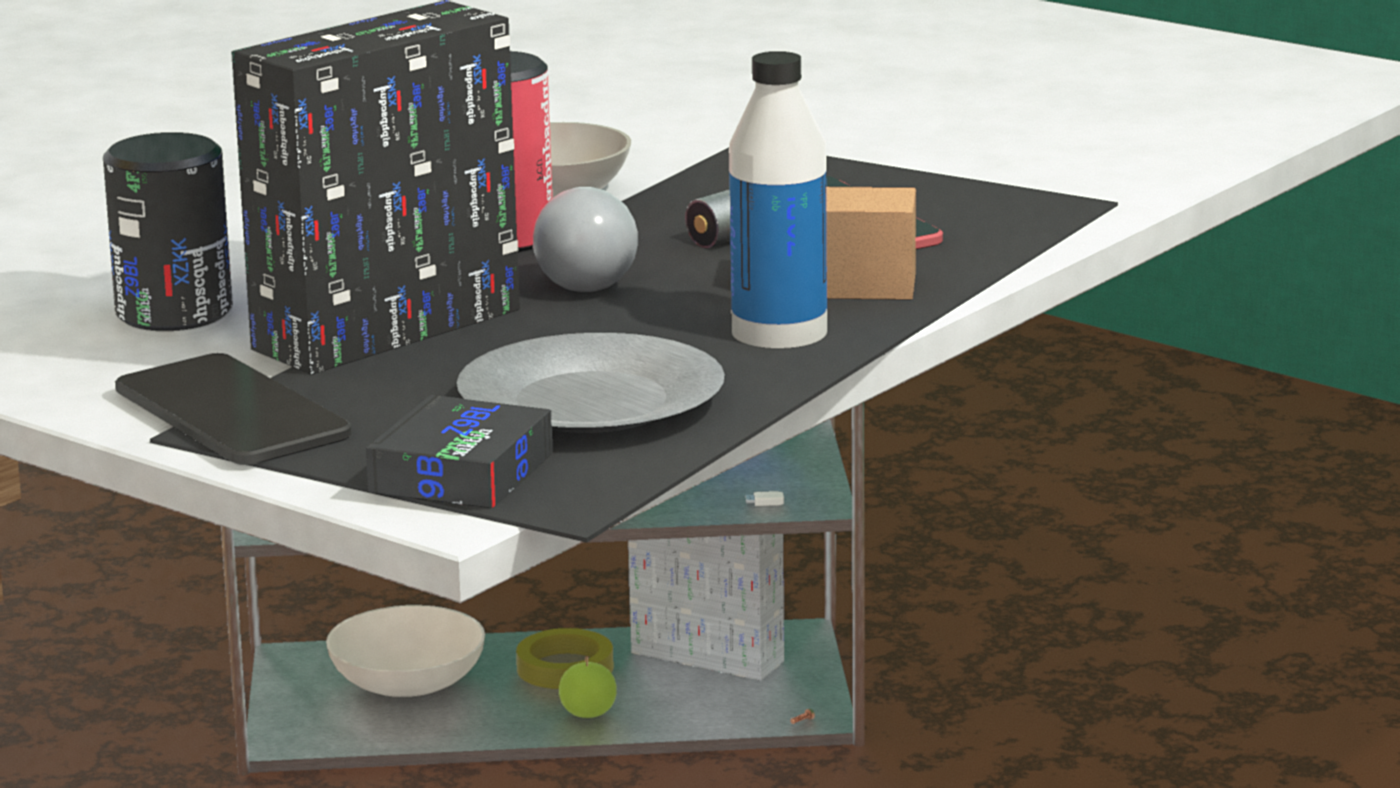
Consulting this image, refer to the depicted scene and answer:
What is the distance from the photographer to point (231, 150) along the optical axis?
262.7 centimetres

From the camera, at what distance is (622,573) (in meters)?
4.22

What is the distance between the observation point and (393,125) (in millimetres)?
2175

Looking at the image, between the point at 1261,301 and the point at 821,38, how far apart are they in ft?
6.60

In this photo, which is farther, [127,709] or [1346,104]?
[127,709]

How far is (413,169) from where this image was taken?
219.5 centimetres

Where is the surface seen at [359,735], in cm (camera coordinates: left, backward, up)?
(35.7, -380.6, -35.8)

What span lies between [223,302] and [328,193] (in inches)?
6.28

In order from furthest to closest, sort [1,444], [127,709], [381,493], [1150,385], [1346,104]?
[1150,385]
[127,709]
[1346,104]
[1,444]
[381,493]

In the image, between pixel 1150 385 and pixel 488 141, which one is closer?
pixel 488 141

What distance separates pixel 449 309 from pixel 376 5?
0.82m

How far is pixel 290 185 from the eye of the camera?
214.5 cm

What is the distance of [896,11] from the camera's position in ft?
9.70

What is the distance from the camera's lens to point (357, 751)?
3771 millimetres

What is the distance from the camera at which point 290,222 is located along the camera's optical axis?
2155 millimetres

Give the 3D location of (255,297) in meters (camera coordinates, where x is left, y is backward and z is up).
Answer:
(0.270, -2.204, 0.059)

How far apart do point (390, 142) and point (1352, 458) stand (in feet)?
8.37
